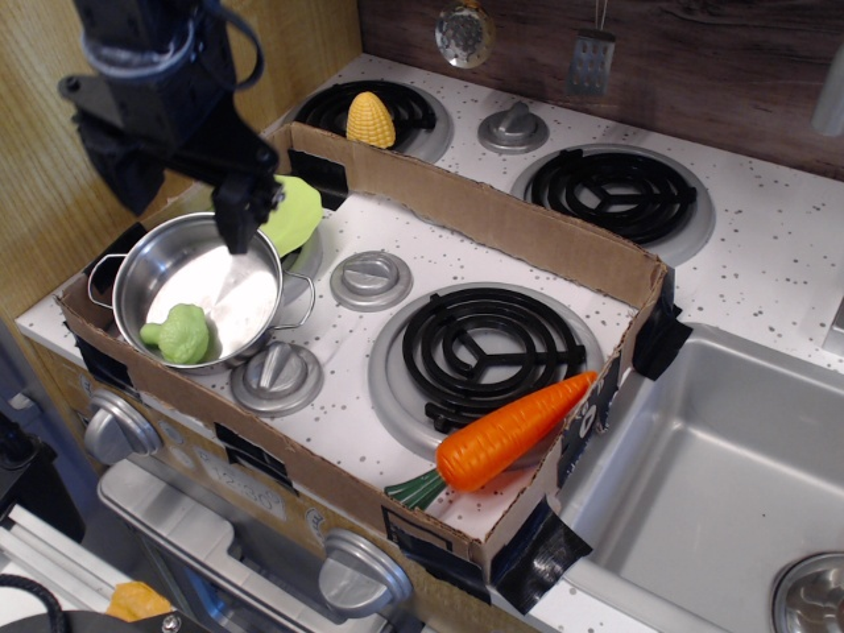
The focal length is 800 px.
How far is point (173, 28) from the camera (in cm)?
28.7
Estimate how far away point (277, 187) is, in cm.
34.0
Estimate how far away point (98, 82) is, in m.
0.340
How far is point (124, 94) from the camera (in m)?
0.306
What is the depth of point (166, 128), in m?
0.314
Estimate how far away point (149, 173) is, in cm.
38.2
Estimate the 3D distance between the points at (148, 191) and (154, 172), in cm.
1.0
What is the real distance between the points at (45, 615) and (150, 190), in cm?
20.1
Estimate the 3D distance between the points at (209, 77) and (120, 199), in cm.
8.9
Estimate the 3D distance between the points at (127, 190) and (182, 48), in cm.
10.2
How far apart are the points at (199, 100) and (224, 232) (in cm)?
6.2
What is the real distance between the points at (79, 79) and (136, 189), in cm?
5.6
